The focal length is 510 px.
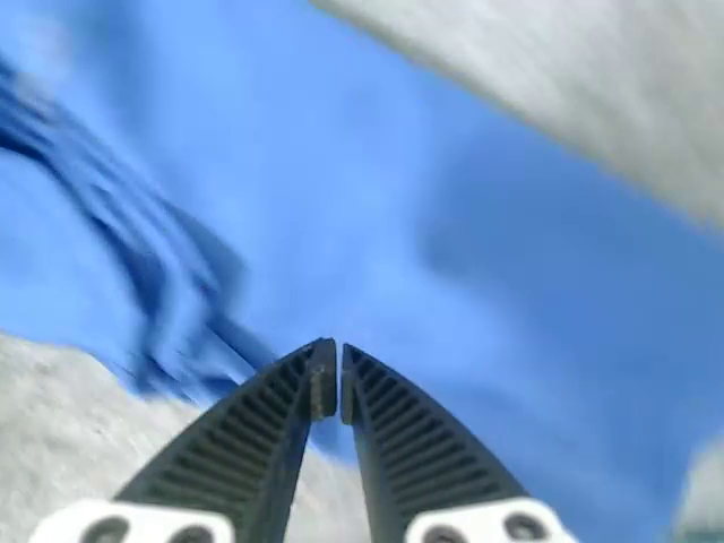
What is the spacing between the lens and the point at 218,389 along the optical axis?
19.8cm

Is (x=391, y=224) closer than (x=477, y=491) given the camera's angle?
No

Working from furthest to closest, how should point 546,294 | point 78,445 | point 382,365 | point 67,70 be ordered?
1. point 78,445
2. point 546,294
3. point 67,70
4. point 382,365

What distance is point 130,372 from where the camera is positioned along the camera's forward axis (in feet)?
0.64

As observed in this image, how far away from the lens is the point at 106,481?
220 millimetres

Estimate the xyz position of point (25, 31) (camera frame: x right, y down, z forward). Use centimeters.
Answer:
(-10.0, -6.9, 14.6)

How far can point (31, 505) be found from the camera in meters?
0.23

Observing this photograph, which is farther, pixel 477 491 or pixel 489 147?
pixel 489 147

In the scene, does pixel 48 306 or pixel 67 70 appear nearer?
pixel 67 70

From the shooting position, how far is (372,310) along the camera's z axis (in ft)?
0.60

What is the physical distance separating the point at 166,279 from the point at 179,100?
6.1cm

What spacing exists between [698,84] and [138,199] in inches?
6.96

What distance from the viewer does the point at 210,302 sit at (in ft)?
0.60

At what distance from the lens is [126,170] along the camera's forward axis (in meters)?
0.16

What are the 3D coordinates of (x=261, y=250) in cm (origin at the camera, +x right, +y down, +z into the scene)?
(-3.8, -0.7, 17.4)

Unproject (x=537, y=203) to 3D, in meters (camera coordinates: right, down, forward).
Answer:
(0.054, -0.023, 0.167)

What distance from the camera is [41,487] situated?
222 mm

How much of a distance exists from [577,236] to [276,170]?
10.2 cm

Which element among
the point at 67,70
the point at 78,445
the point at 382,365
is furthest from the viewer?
the point at 78,445

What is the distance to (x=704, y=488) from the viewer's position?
0.22 metres

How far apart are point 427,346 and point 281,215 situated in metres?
0.07

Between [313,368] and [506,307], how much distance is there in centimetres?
8.9
